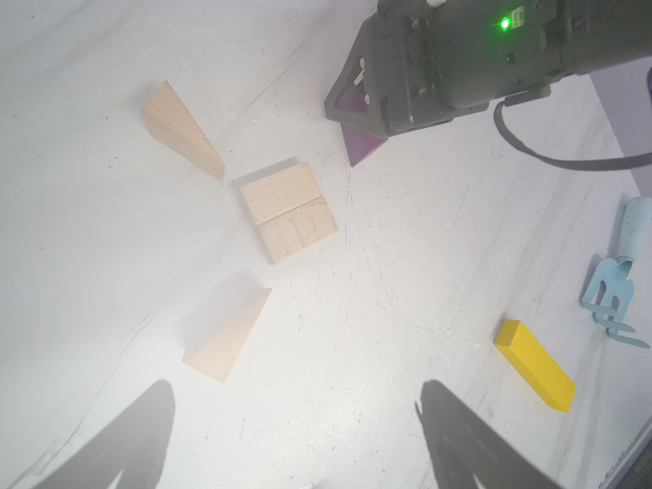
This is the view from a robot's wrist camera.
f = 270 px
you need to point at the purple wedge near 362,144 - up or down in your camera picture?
Up

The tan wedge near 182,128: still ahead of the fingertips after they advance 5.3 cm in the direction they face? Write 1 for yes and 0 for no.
1

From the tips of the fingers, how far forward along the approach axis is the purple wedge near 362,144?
Roughly 18.5 cm

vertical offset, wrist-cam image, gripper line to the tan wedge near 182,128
Up by 6.8 cm

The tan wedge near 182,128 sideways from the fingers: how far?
Left by 7.7 cm

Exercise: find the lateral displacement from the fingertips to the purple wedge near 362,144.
Right by 5.3 cm

